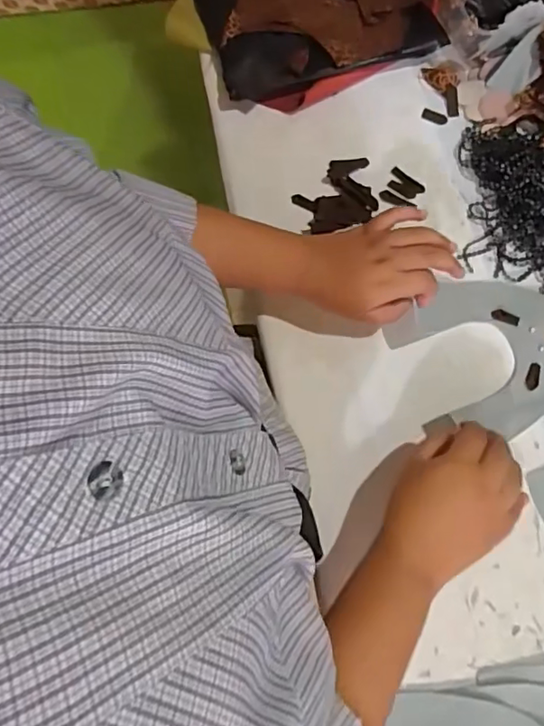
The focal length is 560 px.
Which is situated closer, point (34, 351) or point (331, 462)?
point (34, 351)

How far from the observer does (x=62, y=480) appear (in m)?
0.195

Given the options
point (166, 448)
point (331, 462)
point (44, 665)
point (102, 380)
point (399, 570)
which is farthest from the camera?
point (331, 462)

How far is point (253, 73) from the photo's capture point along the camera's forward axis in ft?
1.747

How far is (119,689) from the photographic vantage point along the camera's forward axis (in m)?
0.191

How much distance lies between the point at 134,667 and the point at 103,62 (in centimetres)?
86.5

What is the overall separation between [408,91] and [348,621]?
1.593 ft

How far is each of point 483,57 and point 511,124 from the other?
0.090m

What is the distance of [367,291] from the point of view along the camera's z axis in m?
0.439

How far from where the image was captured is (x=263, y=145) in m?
0.548

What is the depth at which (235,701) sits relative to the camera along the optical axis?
21.5cm

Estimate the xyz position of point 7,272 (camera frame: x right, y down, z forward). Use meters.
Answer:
(-0.089, -0.034, 0.200)

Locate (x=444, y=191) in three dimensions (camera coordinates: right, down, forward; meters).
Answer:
(0.175, -0.175, 0.522)

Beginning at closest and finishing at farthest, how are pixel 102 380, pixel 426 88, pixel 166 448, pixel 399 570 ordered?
pixel 102 380 < pixel 166 448 < pixel 399 570 < pixel 426 88

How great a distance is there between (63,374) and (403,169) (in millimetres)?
431

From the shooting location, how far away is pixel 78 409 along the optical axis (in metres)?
0.201

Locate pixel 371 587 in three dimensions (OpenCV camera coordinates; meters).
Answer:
(0.067, 0.135, 0.391)

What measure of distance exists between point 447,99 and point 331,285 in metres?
0.276

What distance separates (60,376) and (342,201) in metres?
0.385

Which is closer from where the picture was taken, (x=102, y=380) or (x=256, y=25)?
(x=102, y=380)

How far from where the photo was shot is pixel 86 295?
0.711 feet

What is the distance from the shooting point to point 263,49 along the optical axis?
20.93 inches
